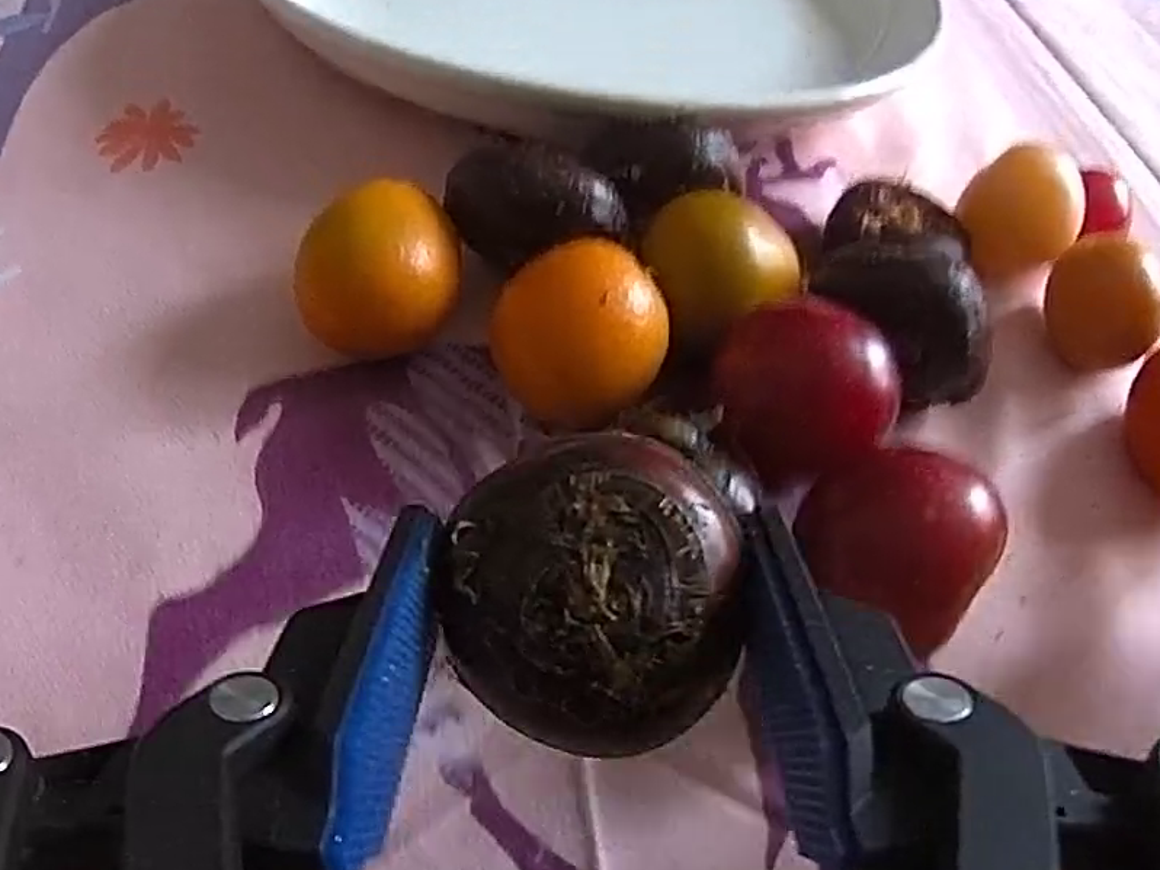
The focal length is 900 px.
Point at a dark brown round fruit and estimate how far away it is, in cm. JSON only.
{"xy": [596, 605], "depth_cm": 9.9}
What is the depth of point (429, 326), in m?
0.189
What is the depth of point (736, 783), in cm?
14.1
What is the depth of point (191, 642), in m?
0.146
